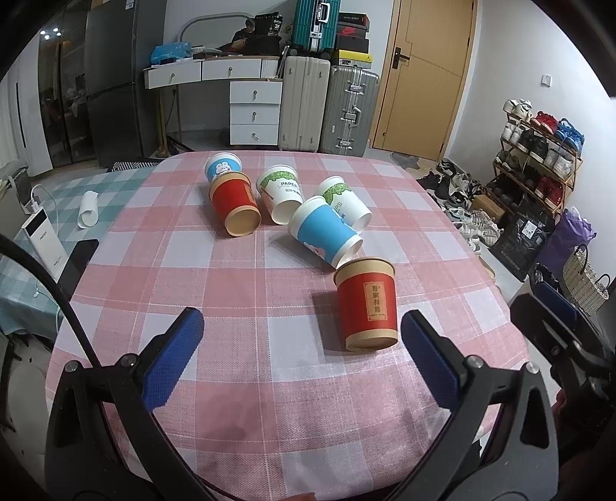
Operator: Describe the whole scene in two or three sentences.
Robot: Several paper cups in red, blue, and white with green sit on a table covered with a pink and white checked cloth, with the black and blue fingers of a gripper in the foreground. Behind the table are a white desk with drawers, suitcases and a wooden door. Shoes are stored on a rack and on the floor to the right.
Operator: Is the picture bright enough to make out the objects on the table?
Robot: Yes, the room is well lit and the objects on the table are clear.
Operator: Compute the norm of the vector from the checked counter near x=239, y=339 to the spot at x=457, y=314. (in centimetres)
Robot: roughly 31.9 cm
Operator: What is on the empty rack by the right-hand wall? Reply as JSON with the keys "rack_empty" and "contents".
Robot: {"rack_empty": false, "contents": "shoes"}
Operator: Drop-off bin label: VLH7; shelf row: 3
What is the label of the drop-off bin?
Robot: VLH7
